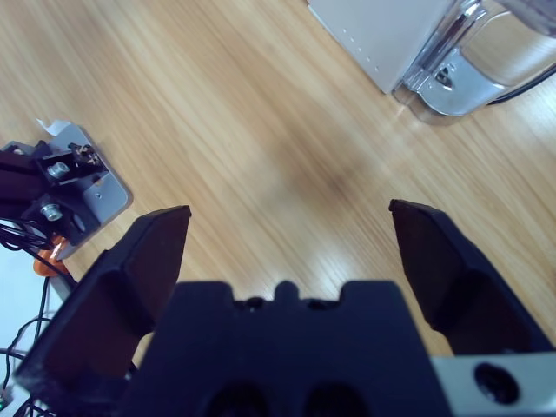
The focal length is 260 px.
[request] Can you tell how far point <28, 249> is from the camera?
[reply] It's roughly 9.6 inches from the lens.
[request] Can you tell how far point <504, 71> is from the camera?
[reply] It's roughly 6.4 inches from the lens.
[request] Can you tell how far point <536, 94> is from the camera?
[reply] It's roughly 9.9 inches from the lens.
